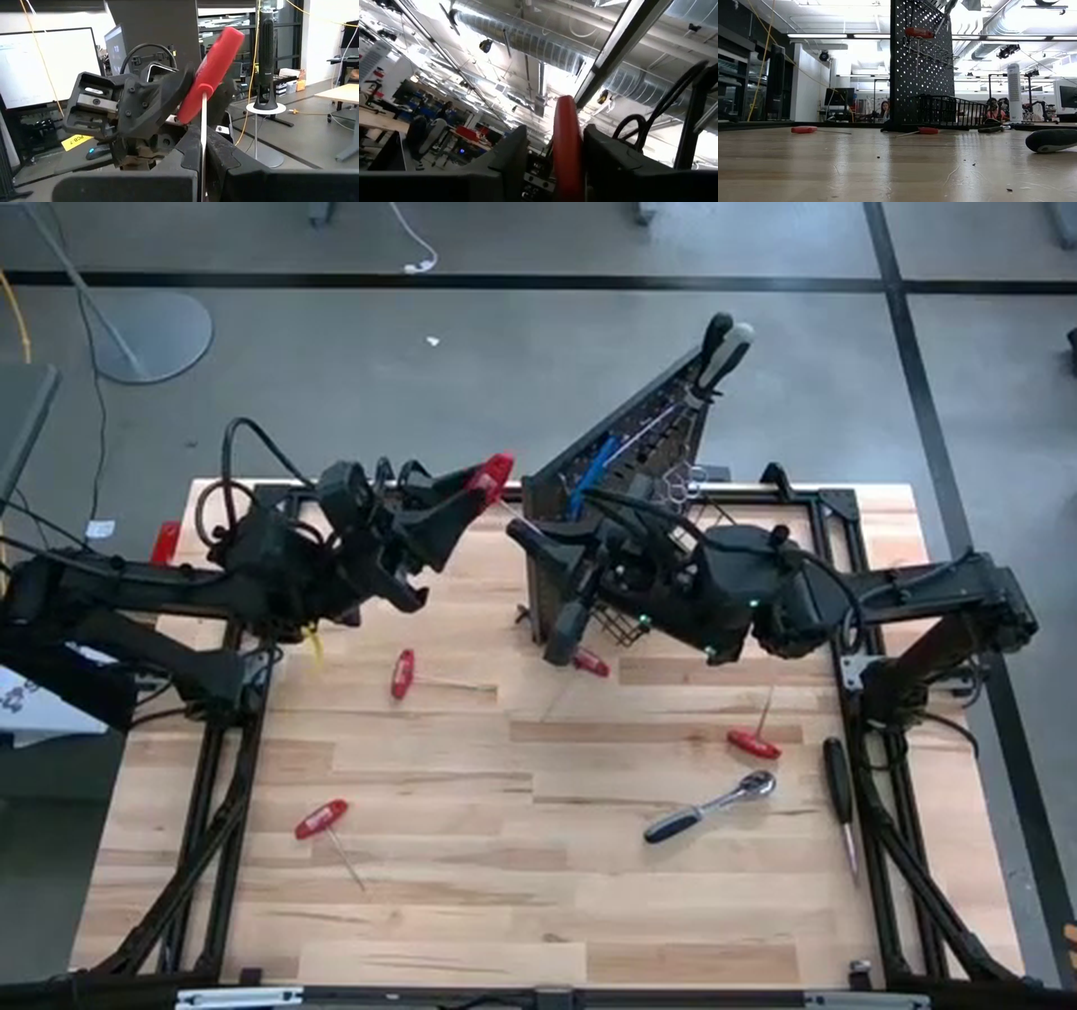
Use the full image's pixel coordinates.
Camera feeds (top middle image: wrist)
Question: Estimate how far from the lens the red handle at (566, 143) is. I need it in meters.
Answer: About 0.09 m.

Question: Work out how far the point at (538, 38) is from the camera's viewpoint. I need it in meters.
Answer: About 2.54 m.

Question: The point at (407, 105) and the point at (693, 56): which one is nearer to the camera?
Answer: The point at (693, 56).

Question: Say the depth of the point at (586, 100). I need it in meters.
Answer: About 2.55 m.

